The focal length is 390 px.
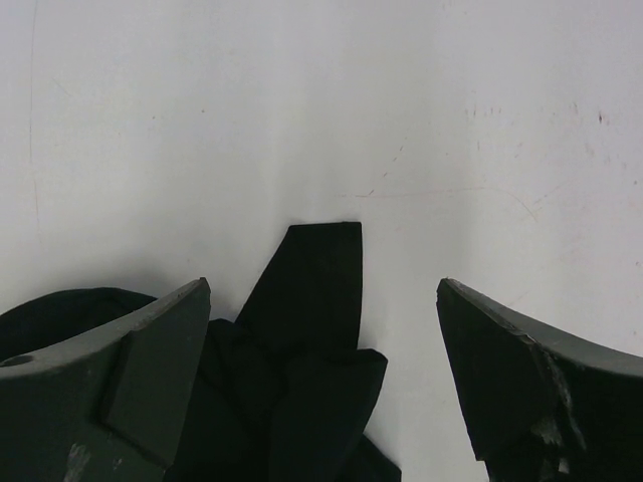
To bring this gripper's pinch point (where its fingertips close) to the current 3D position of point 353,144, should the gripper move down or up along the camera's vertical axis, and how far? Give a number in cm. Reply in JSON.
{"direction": "up", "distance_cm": 10.1}

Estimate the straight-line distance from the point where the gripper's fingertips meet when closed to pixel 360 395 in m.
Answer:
0.160

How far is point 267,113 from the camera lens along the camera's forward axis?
337 mm

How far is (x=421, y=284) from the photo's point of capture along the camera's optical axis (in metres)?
0.318

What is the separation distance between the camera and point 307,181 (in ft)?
1.083

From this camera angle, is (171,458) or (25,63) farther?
(25,63)

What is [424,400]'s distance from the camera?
0.310m

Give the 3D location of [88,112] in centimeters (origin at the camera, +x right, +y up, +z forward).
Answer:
(-21.0, 11.6, 34.4)

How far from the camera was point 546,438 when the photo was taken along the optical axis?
7.6 centimetres

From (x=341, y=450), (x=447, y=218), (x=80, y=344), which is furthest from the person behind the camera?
(x=447, y=218)

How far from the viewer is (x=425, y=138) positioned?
32.9 cm

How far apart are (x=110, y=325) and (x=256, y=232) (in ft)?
0.758

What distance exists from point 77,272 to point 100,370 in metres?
0.304

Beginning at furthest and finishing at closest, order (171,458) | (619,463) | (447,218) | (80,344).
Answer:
(447,218) > (171,458) > (80,344) > (619,463)

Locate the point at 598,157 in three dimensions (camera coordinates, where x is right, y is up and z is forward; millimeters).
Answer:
(225, 72, 321)

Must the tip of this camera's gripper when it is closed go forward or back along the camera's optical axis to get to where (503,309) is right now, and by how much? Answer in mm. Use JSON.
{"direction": "back", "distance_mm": 41}

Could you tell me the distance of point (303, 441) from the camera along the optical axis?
0.881 feet

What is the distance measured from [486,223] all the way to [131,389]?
0.966ft

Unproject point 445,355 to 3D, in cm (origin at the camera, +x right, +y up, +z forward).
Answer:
(9.5, -8.9, 31.2)

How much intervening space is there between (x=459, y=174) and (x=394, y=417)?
20.4cm

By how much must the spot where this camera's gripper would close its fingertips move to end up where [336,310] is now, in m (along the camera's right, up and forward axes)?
(0.009, -0.036, 0.161)

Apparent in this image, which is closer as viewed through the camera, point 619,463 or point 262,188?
point 619,463

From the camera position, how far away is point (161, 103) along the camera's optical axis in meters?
0.342

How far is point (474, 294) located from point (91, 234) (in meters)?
0.327

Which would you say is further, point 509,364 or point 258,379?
point 258,379

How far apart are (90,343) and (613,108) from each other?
0.400 m

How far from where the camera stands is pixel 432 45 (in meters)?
0.336
